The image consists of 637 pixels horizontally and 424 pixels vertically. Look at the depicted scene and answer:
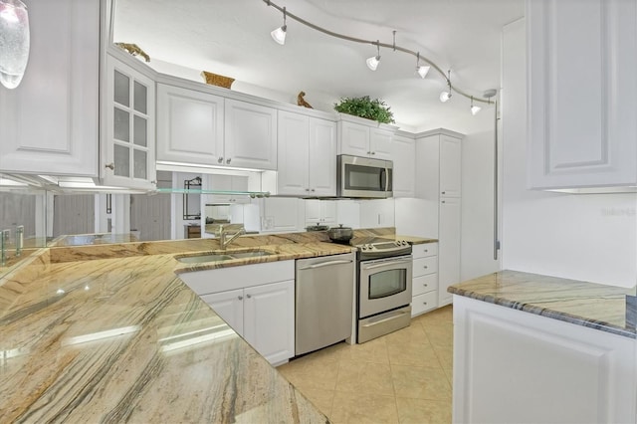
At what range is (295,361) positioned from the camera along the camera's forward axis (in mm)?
2445

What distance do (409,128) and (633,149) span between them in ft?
11.1

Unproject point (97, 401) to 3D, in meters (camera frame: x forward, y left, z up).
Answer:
(0.55, 0.41, -0.35)

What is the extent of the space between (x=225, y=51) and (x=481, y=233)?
11.3 ft

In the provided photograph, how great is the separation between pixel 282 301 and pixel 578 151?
1.99m

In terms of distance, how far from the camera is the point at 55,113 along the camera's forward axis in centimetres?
115

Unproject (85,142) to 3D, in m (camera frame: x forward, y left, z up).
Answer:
(1.22, 0.97, 0.29)

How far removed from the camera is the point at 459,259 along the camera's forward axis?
3.85m

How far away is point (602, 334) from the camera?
3.54ft

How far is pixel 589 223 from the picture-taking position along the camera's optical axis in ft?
5.20

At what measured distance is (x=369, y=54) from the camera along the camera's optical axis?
7.87ft

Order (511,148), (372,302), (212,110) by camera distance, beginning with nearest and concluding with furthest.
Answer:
(511,148)
(212,110)
(372,302)

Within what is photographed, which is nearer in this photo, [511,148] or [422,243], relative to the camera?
[511,148]

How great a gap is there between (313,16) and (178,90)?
1.10 m

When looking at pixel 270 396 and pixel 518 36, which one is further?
pixel 518 36

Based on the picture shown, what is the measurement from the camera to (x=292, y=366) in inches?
93.4

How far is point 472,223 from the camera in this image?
376 cm

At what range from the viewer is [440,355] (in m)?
2.56

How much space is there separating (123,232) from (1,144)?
1.31m

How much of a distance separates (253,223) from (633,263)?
2584 millimetres

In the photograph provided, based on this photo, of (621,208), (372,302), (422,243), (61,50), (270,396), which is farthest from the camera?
(422,243)

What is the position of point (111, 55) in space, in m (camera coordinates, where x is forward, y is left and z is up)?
(1.66, 1.16, 0.88)
